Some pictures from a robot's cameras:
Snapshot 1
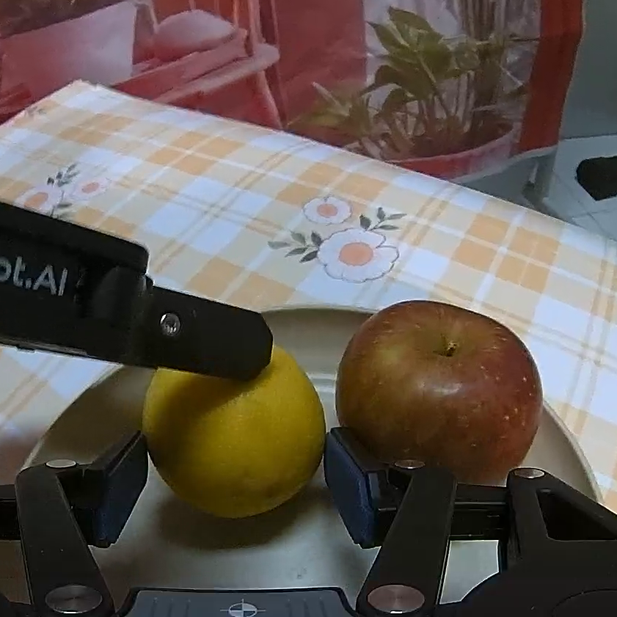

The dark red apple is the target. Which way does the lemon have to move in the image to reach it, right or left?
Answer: right
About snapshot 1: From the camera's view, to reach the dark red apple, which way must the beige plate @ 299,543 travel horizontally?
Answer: right
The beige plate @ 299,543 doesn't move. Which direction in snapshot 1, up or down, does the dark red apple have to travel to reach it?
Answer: down
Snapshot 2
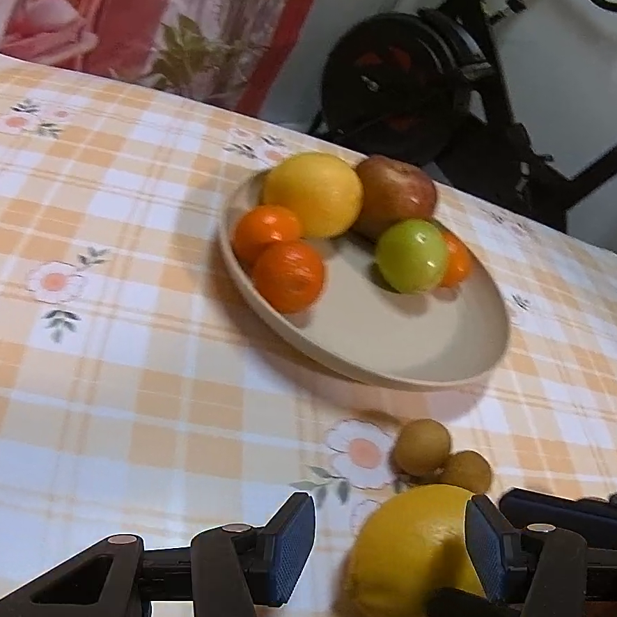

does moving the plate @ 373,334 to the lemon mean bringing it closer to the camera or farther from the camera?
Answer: closer
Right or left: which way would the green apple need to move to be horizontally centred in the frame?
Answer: left
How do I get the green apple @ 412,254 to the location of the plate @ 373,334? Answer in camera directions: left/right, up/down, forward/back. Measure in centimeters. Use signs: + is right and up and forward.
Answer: (-2.3, -4.9, -0.9)
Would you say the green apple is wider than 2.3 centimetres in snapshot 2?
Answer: yes
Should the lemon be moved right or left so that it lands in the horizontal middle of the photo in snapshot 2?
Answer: left
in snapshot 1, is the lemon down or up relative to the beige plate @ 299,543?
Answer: up
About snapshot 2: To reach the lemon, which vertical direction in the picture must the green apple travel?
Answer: down
